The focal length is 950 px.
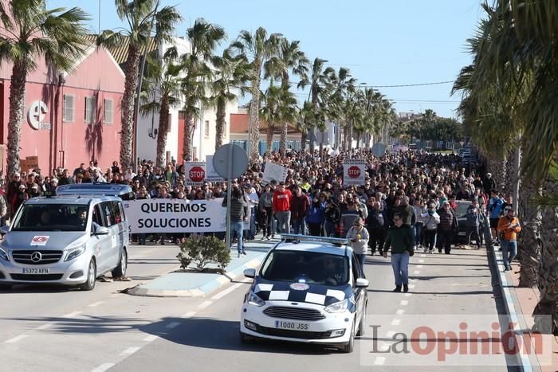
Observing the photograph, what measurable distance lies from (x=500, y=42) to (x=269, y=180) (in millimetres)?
25126

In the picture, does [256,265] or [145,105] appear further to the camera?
[145,105]

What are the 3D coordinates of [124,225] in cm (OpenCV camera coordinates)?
(-334, 86, 2061)

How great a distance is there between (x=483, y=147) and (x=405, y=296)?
14.6ft

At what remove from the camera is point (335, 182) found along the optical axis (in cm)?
3825

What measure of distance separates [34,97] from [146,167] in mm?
5392

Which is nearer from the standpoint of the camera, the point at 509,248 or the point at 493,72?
the point at 493,72

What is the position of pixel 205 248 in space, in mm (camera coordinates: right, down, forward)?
(-1567, 1338, 20219)

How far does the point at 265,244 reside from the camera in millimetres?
29172

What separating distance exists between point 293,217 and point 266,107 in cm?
4179

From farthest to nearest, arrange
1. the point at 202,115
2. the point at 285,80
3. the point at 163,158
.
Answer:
the point at 285,80 > the point at 202,115 > the point at 163,158

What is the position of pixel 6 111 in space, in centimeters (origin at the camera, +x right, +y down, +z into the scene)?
(-1070, -291, 3741)

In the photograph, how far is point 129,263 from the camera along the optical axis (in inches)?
915

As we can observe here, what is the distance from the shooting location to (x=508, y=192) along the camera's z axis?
3850cm

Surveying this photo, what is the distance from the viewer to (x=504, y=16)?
8.84 m

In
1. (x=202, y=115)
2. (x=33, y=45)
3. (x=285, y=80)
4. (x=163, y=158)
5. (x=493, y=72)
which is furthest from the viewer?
(x=285, y=80)

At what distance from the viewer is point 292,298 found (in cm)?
1273

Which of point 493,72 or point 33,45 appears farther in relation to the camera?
point 33,45

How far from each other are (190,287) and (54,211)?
9.78ft

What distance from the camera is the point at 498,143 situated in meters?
21.3

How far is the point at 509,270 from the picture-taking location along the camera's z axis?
79.2ft

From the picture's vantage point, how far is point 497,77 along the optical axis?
880 centimetres

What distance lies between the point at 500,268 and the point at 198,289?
381 inches
